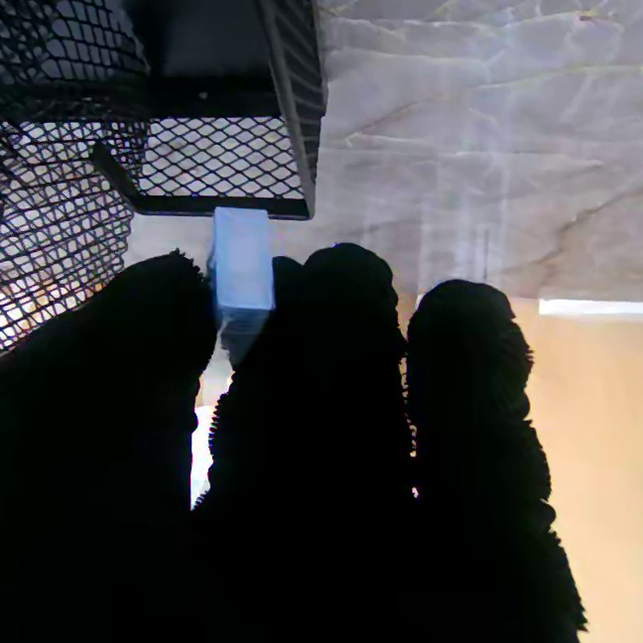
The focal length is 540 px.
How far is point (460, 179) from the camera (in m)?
0.200
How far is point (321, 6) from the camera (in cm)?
12.8
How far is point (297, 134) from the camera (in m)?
0.107
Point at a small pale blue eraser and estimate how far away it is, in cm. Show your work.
Pixel: (242, 258)
Edges: (213, 288), (272, 284)
Apparent size = √((272 - 213)² + (288 - 284)²) = 59 px
Actual size ≈ 1.0 cm
Distance = focal length × actual size / apparent size = 540 × 1.0 / 59 = 9.2 cm
